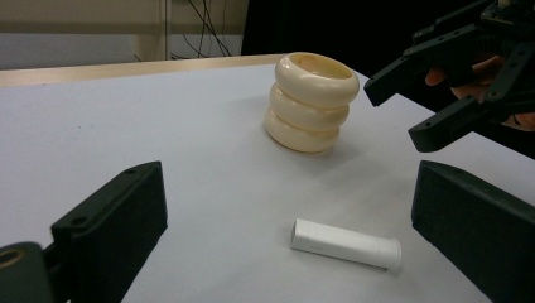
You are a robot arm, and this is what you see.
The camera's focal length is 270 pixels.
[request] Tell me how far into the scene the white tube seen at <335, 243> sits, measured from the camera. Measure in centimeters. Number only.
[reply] 22.6
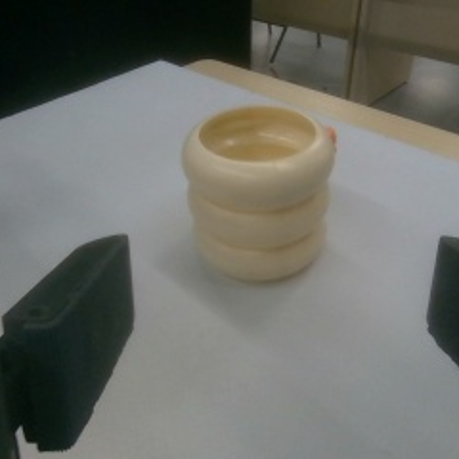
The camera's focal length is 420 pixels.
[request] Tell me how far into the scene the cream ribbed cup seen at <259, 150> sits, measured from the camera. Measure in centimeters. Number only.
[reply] 31.8
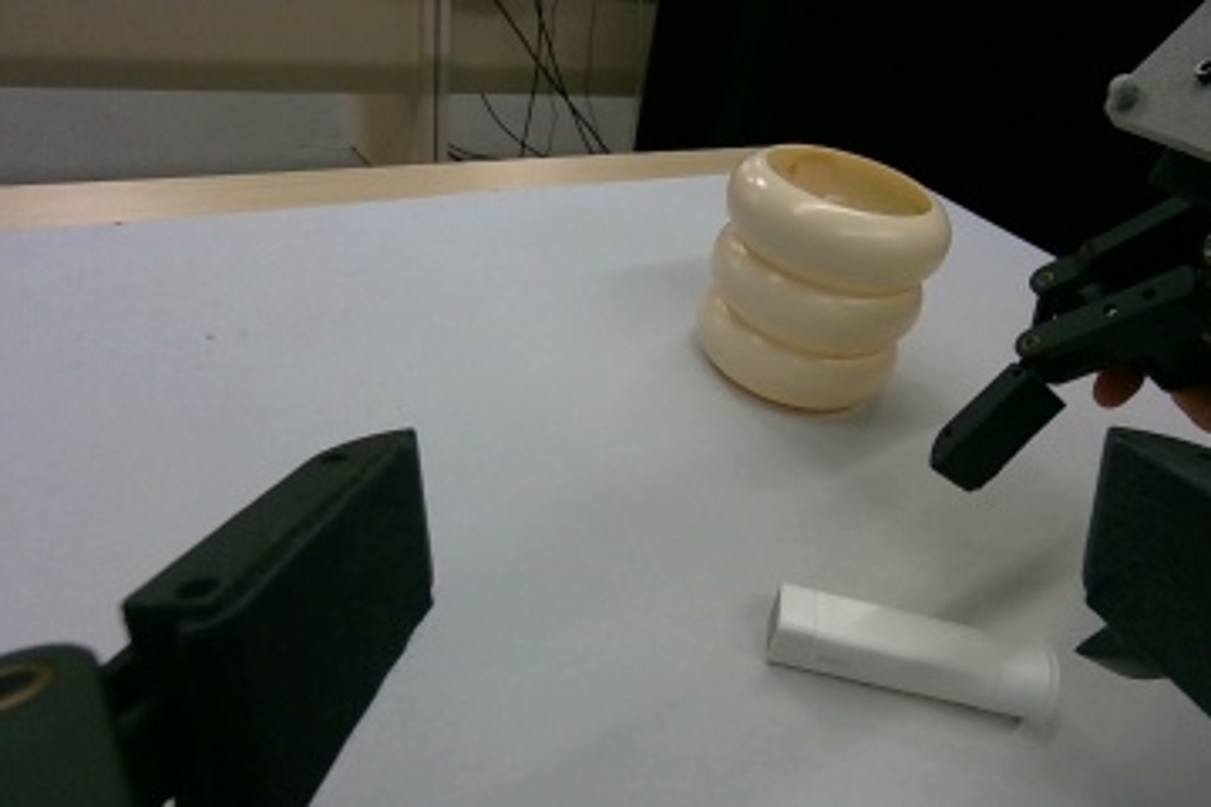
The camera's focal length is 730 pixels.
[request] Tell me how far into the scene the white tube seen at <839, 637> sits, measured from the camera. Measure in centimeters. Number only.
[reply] 22.8
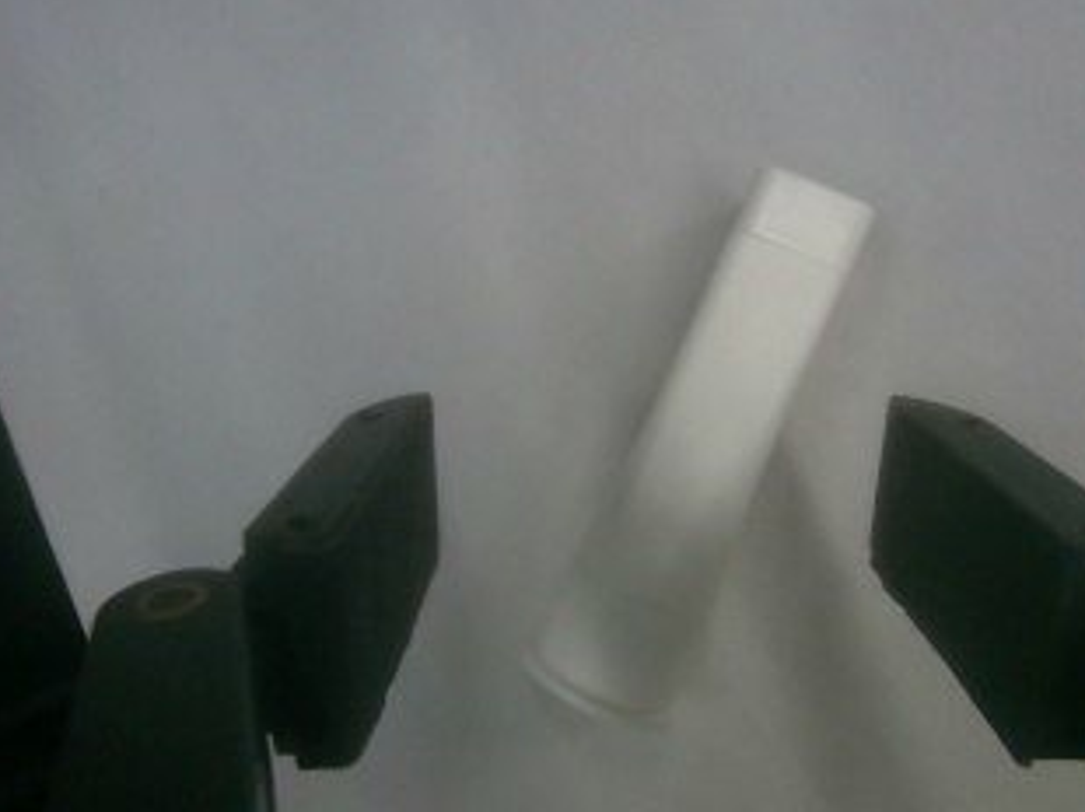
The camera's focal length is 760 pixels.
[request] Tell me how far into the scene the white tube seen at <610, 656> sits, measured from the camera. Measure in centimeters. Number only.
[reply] 11.9
